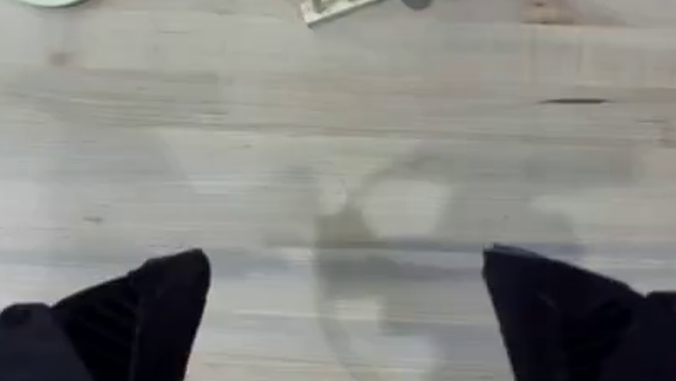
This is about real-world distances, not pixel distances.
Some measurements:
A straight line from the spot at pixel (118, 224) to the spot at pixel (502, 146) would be 31.0 cm long.
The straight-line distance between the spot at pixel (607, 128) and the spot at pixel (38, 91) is 44.7 cm.
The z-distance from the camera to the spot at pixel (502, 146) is 47.4 cm.
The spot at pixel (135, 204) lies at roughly 48.4 cm from the camera.
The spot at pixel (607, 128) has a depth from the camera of 47.2 cm.
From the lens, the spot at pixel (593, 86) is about 47.2 cm away.
